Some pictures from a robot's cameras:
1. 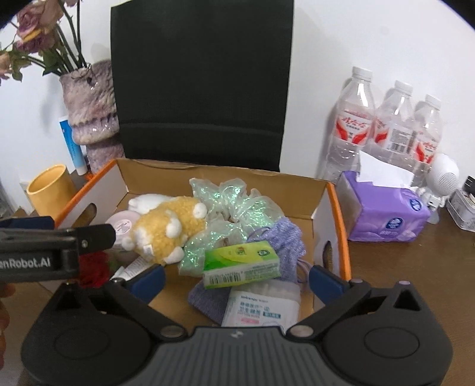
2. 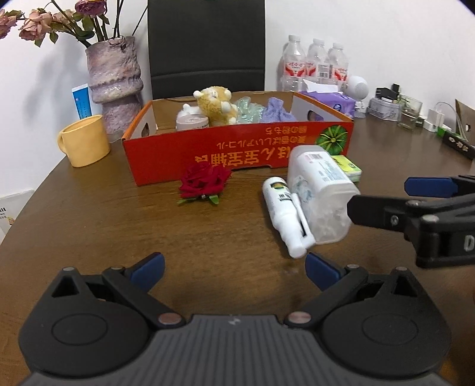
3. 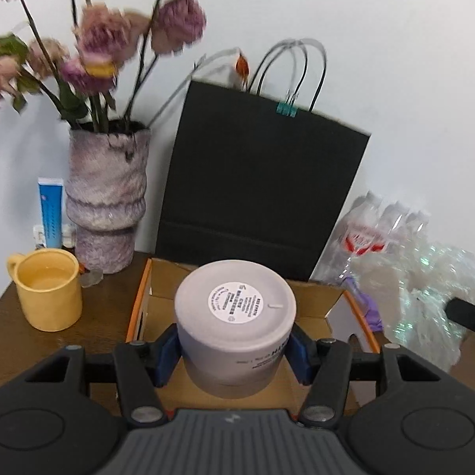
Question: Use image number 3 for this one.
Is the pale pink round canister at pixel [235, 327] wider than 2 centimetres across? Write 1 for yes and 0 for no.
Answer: 1

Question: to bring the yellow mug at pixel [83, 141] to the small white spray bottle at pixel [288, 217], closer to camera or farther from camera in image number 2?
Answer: closer

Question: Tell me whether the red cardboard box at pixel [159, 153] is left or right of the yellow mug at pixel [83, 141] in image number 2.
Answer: right

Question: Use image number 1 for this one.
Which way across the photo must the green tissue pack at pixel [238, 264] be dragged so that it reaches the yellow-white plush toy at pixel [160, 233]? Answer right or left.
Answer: left

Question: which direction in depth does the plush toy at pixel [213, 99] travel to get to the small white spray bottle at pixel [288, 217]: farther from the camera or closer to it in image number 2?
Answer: closer

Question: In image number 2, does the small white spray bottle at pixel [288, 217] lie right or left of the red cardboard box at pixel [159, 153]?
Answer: right

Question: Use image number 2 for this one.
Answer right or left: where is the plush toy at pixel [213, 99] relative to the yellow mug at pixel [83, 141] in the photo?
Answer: right

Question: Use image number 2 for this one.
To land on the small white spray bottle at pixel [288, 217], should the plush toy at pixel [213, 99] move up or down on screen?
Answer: down

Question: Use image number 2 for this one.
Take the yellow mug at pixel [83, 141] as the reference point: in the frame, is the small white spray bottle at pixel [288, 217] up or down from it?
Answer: down

